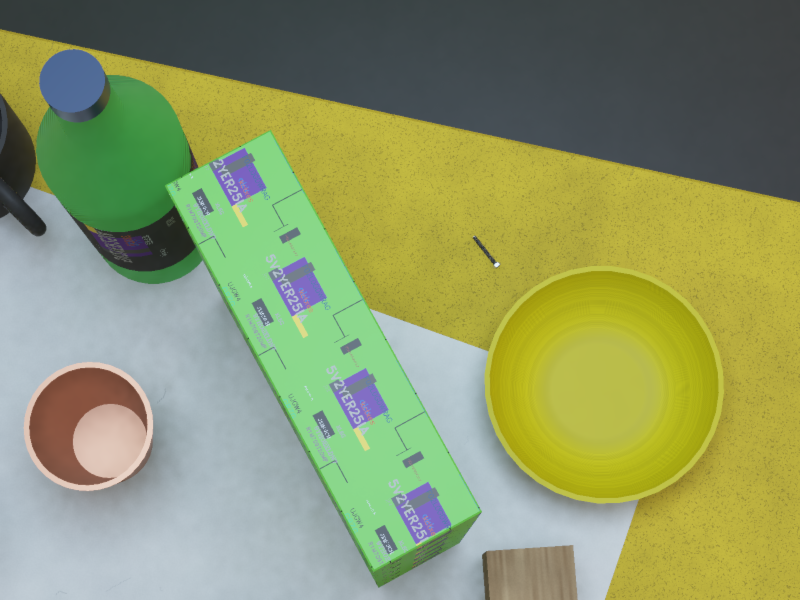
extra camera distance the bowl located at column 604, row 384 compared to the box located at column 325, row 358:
11.3 inches
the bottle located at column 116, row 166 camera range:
36.6 inches
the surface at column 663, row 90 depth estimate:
83.9 inches
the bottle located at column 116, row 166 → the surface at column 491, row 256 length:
11.6 inches
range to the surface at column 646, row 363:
44.6 inches
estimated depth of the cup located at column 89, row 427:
44.3 inches
